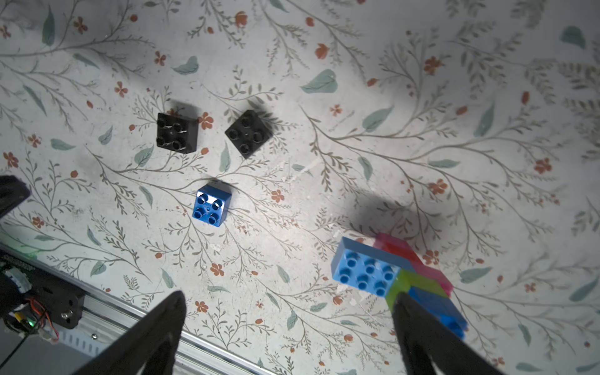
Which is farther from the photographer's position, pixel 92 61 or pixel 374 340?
pixel 374 340

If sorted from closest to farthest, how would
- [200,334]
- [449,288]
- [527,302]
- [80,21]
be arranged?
[449,288] → [80,21] → [527,302] → [200,334]

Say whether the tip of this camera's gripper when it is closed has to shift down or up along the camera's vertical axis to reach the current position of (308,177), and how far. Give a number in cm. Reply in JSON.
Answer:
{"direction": "up", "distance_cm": 5.6}

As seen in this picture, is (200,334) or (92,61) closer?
(92,61)

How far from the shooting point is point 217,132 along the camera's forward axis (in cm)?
21.9

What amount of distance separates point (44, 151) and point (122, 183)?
0.10 meters

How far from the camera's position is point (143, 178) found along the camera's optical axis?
241 millimetres

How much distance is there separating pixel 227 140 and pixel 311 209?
0.11 m

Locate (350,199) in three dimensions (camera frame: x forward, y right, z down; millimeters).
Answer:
(223, 63, 16)

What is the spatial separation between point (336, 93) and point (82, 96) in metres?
0.27

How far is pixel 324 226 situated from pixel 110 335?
14.27 inches

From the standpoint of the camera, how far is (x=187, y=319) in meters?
0.29

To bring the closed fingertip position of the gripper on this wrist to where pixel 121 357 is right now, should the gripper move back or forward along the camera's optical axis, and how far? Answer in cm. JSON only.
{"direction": "back", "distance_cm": 3.3}

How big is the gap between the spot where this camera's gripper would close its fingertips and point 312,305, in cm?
19.5

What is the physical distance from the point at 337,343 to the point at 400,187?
0.21 metres

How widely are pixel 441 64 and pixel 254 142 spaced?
17.7cm

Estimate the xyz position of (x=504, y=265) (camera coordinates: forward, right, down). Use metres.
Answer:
(0.225, 0.229, 0.082)

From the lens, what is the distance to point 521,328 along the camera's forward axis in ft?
0.80

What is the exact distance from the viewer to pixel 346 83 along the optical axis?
19.4cm

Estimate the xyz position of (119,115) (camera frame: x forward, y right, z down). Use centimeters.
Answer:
(22.4, -18.4, -6.8)

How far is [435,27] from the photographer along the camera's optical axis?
0.577 feet

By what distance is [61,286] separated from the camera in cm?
29.1

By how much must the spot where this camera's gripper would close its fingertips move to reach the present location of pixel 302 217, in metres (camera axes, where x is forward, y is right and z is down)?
(0.139, 0.011, -0.015)

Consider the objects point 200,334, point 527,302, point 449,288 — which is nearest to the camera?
point 449,288

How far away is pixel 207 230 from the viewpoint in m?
0.25

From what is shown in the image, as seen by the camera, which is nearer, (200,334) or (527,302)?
(527,302)

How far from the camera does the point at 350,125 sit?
20.4 centimetres
